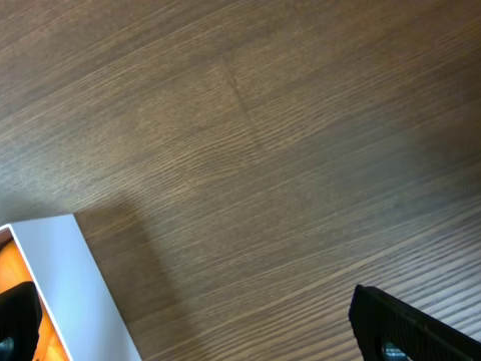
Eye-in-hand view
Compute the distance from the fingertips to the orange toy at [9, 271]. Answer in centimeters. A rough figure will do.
Around 22 cm
